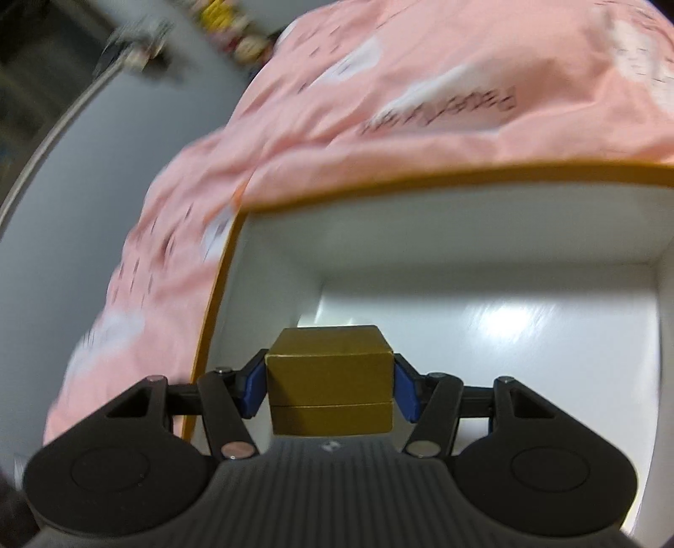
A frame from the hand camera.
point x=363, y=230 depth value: 7.7 inches
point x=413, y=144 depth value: 10.5 inches
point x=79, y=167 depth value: 34.8 inches
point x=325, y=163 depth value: 11.6 inches
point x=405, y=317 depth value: 9.3 inches
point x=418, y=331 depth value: 9.0 inches
